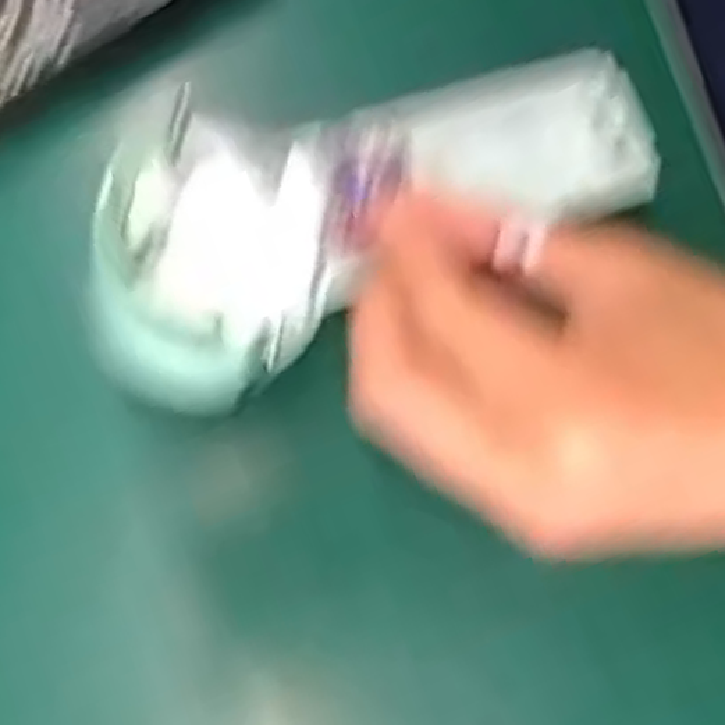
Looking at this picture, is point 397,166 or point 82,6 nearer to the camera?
point 397,166

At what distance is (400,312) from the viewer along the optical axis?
0.906 feet

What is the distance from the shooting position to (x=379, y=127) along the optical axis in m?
0.31

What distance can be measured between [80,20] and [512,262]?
0.17 m

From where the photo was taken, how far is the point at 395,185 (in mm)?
305

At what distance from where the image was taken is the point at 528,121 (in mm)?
332

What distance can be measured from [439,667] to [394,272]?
461 millimetres

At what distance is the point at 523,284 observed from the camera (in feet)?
0.91

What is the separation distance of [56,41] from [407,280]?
0.501 ft

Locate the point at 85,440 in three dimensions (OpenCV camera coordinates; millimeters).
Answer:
(-179, 50, 699)

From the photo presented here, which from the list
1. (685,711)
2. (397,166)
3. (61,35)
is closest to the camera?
(397,166)

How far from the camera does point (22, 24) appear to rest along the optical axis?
34.7 centimetres

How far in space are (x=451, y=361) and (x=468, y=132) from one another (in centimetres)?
8.9

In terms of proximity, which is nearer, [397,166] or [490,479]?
[490,479]

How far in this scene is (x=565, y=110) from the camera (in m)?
0.34

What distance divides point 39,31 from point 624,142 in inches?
7.52

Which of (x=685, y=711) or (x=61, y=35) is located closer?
(x=61, y=35)

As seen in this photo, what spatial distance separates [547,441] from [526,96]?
130 millimetres

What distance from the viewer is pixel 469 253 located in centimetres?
28.4

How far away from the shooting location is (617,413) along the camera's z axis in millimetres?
246

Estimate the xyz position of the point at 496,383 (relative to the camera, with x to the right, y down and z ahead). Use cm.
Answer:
(3.1, 0.5, 25.8)

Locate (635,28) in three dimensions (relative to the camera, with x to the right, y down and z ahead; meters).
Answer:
(0.126, -0.154, 0.501)

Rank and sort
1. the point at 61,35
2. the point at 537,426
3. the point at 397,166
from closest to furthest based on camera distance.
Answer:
the point at 537,426
the point at 397,166
the point at 61,35
